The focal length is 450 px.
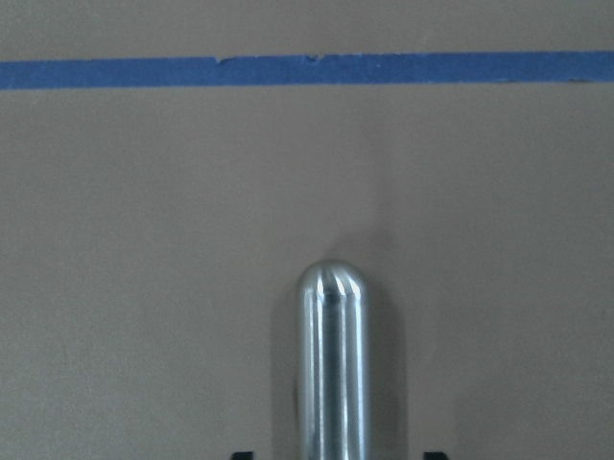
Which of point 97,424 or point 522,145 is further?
point 97,424

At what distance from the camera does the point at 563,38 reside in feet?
0.473

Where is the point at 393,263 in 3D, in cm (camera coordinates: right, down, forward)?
(3.0, 1.1, 15.5)

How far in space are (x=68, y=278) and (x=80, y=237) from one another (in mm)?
16

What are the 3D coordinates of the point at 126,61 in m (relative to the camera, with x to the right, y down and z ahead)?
(-0.062, -0.059, 0.153)

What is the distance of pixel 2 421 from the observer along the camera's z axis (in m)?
0.172

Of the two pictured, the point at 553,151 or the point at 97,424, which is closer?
the point at 553,151

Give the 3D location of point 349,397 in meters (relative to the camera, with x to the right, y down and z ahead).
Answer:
(0.014, 0.056, 0.151)

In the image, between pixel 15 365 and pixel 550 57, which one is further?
pixel 15 365

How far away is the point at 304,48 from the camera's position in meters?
0.149

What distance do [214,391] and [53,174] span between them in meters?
0.098

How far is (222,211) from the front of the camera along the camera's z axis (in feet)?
0.516

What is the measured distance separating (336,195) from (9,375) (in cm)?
14.2

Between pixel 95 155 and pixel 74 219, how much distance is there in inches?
0.97

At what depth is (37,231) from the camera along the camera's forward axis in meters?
0.162

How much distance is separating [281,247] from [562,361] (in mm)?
107

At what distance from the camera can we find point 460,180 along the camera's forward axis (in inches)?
5.95

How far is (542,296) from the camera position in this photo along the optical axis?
0.155m

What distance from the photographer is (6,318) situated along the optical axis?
16.7cm

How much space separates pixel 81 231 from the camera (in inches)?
6.35
